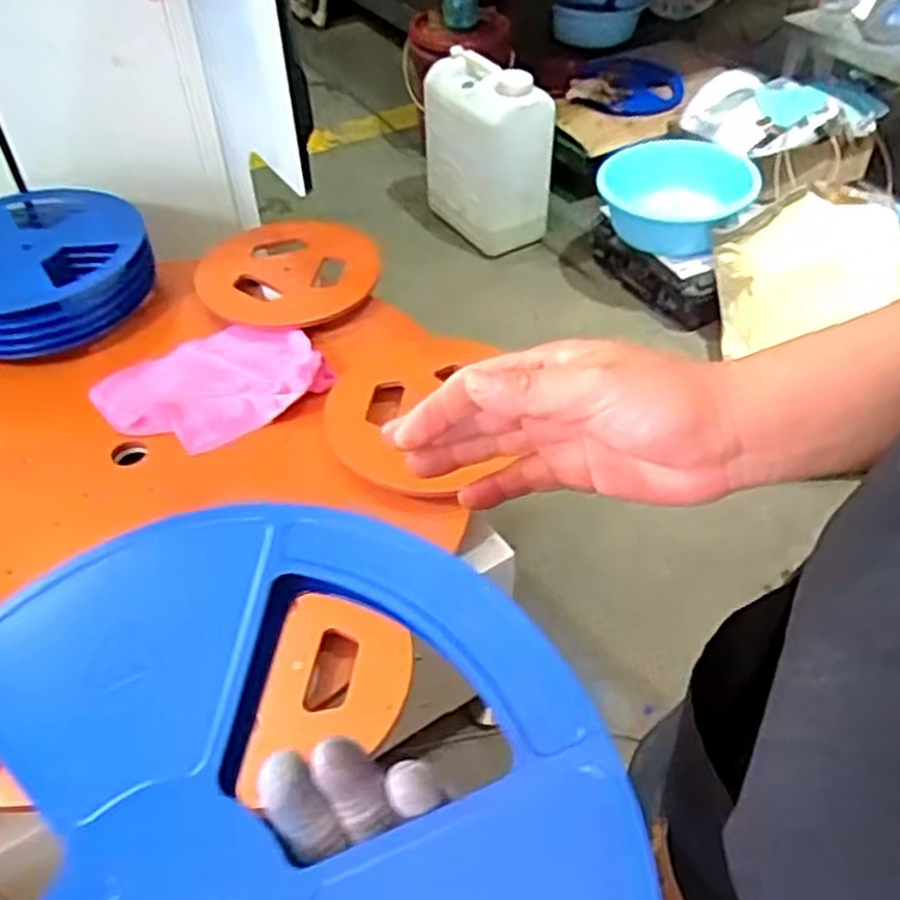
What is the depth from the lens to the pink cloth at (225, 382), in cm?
112.5
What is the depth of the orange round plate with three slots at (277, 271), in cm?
128.8
